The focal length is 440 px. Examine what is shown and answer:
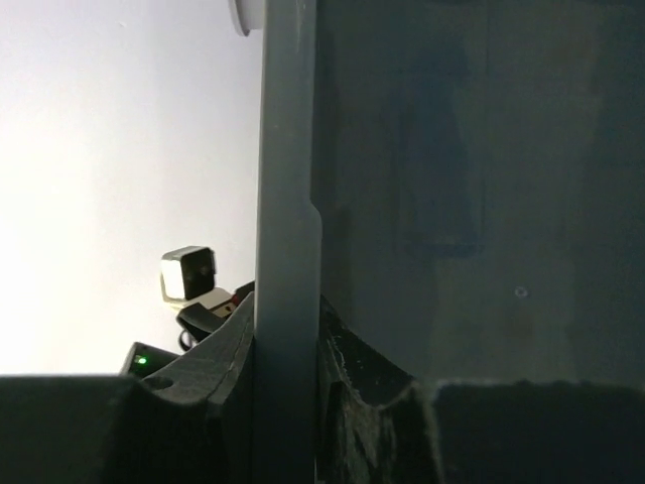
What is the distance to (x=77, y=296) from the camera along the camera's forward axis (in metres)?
0.787

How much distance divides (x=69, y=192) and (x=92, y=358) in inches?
12.84

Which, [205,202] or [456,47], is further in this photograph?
[205,202]

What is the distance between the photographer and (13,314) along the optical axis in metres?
0.802

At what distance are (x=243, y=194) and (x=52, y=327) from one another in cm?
46.4

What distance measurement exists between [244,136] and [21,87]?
394 millimetres

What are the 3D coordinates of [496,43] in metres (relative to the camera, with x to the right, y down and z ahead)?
(0.085, -0.098, 0.221)

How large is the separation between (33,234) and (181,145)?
1.089ft

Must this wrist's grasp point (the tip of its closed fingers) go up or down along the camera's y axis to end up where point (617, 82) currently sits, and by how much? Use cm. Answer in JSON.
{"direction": "up", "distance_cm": 9.9}

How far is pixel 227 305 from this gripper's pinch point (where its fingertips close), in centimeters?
23.5

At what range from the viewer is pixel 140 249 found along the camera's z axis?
2.497ft

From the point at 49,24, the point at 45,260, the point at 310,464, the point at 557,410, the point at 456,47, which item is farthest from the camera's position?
the point at 45,260

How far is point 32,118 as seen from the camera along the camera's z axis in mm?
714

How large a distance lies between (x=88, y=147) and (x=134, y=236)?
0.170m

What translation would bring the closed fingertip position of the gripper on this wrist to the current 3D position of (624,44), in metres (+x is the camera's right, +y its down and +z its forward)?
(0.159, -0.116, 0.074)

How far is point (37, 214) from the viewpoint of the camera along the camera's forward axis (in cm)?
75.0

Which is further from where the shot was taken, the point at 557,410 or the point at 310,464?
the point at 310,464

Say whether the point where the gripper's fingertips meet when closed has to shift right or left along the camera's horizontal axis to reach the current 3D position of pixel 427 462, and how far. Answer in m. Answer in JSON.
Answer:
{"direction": "right", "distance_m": 0.022}

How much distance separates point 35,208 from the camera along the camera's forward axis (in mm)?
748

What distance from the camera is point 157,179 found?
733mm

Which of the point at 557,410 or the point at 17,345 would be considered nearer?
the point at 557,410

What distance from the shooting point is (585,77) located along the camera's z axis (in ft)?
0.741

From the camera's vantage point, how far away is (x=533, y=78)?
22.7 cm

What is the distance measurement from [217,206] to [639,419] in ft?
2.458

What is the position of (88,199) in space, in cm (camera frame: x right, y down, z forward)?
(-41.6, -7.6, 74.1)

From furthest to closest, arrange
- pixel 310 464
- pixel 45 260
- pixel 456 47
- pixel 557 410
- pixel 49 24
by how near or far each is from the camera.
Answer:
pixel 45 260 → pixel 49 24 → pixel 456 47 → pixel 310 464 → pixel 557 410

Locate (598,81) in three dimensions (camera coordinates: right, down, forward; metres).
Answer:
(0.137, -0.080, 0.227)
